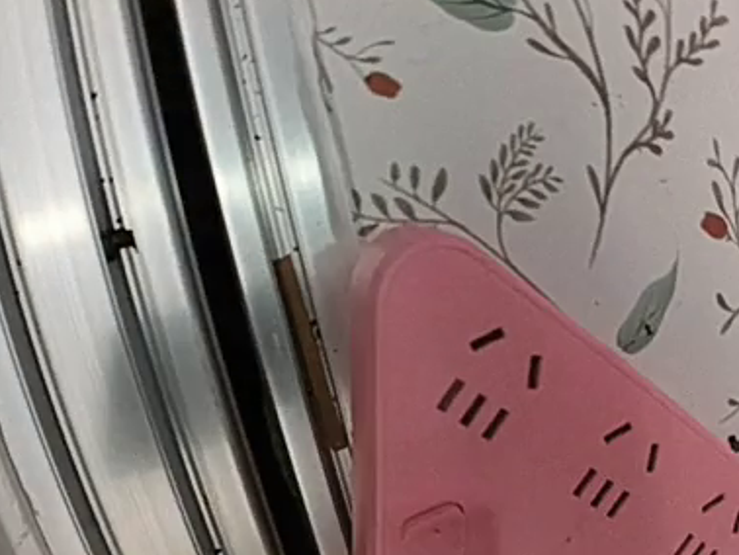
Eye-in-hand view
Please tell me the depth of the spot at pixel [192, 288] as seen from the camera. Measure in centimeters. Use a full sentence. Looking through the camera, the spot at pixel [192, 288] is about 15.7 centimeters away.
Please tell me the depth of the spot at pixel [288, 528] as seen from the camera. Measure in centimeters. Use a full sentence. Looking through the camera, the spot at pixel [288, 528] is about 17.1 centimeters away.
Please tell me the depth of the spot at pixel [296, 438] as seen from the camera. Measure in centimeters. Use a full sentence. Looking through the camera, the spot at pixel [296, 438] is about 16.8 centimeters away.
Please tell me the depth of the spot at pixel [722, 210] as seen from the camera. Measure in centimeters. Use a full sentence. Looking through the camera, the spot at pixel [722, 210] is about 17.7 centimeters away.
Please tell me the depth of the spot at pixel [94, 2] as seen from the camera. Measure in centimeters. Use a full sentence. Looking through the camera, the spot at pixel [94, 2] is about 14.4 centimeters away.
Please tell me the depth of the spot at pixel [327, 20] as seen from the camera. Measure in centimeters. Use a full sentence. Looking through the camera, the spot at pixel [327, 20] is about 15.3 centimeters away.
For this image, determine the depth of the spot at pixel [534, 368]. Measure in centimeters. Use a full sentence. Along the camera's viewing axis, the spot at pixel [534, 368] is 13.9 centimeters out.
